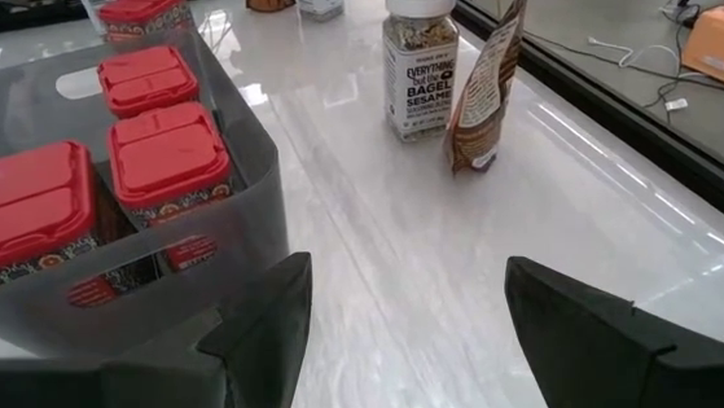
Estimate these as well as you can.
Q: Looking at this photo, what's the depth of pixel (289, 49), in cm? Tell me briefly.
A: I'd say 45.5 centimeters.
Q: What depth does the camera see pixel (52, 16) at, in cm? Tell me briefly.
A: It's 53.2 centimeters away.
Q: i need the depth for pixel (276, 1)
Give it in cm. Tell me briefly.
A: Its depth is about 52.3 centimeters.
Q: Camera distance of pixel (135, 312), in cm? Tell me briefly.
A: It's roughly 19.1 centimeters from the lens.
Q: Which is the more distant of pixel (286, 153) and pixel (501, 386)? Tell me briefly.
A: That would be pixel (286, 153).
